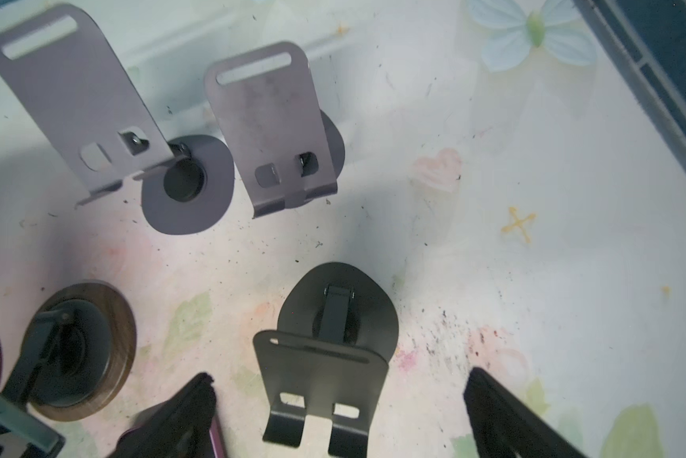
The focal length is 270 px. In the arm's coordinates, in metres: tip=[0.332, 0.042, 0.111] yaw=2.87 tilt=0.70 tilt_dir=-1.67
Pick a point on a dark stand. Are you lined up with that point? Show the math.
Dark stand: at (323, 378)
Where the gripper would land if it went straight down: (339, 370)
Gap right in the picture ≈ -0.009 m
Gap up in the picture ≈ -0.007 m
Picture right, in the arm's axes = (cos(yaw), sin(yaw)) = (cos(2.87), sin(2.87)) = (-0.963, 0.268)
Picture up, in the arm's axes = (-sin(yaw), cos(yaw)) = (-0.268, -0.963)
Move = gap right × picture right + gap up × picture up = -0.009 × (-0.963, 0.268) + (-0.007) × (-0.268, -0.963) = (0.011, 0.004) m
Target = tip + move = (0.332, 0.042) + (0.011, 0.004) = (0.343, 0.046) m
Distance to move = √(0.011² + 0.004²) = 0.012 m
Lined up (within 0.02 m)? 0.012 < 0.02, so yes
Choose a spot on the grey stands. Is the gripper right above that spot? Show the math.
Grey stands: at (72, 101)
Where the gripper would land if it went straight down: (339, 370)
Gap right in the picture ≈ -0.144 m
Gap up in the picture ≈ 0.127 m
Picture right, in the arm's axes = (cos(yaw), sin(yaw)) = (cos(2.87), sin(2.87)) = (-0.963, 0.268)
Picture up, in the arm's axes = (-sin(yaw), cos(yaw)) = (-0.268, -0.963)
Move = gap right × picture right + gap up × picture up = -0.144 × (-0.963, 0.268) + 0.127 × (-0.268, -0.963) = (0.105, -0.161) m
Target = tip + move = (0.332, 0.042) + (0.105, -0.161) = (0.437, -0.119) m
Distance to move = √(0.105² + (-0.161)²) = 0.192 m
Lined up (within 0.02 m)? 0.192 ≥ 0.02, so no
